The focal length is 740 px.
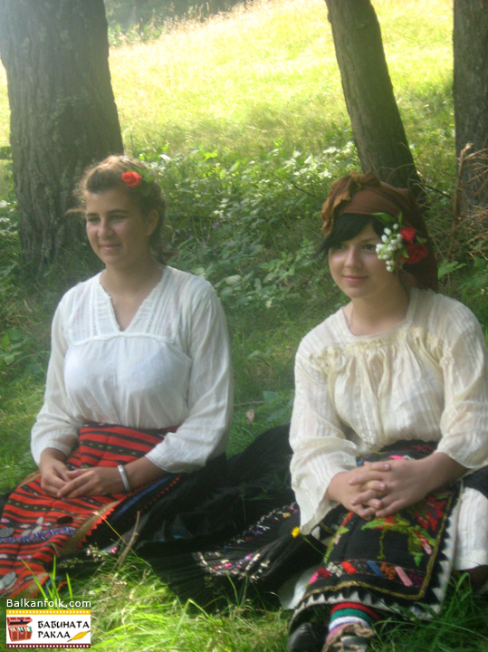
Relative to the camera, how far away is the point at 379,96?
5.13m

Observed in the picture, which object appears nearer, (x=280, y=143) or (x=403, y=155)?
(x=403, y=155)

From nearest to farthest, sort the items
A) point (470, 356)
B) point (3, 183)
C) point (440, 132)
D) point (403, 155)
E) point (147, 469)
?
point (470, 356), point (147, 469), point (403, 155), point (440, 132), point (3, 183)

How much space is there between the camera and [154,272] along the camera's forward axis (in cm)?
322

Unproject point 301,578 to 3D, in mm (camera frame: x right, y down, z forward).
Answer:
(202, 878, 2578)

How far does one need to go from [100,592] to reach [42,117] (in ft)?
12.8

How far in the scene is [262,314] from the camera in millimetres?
5328

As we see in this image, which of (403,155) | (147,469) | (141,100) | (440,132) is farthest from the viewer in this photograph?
(141,100)

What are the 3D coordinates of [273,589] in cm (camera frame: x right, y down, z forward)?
(10, 92, 260)

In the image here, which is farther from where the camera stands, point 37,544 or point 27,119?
point 27,119

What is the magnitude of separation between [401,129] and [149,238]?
8.84 feet

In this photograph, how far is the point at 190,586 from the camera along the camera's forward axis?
8.67ft

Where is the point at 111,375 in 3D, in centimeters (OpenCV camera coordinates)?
(-53, 20, 299)

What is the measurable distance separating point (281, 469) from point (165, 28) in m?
14.1

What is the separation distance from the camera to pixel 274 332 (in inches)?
201

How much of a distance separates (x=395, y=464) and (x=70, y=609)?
4.00ft

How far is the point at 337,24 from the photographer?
5.09 metres

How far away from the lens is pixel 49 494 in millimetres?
2984

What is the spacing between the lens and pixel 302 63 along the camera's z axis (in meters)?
11.0

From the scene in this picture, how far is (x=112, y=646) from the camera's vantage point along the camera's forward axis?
2.40 metres

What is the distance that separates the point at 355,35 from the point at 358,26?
7 cm

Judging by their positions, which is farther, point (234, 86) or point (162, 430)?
point (234, 86)

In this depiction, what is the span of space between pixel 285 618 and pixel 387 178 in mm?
3427
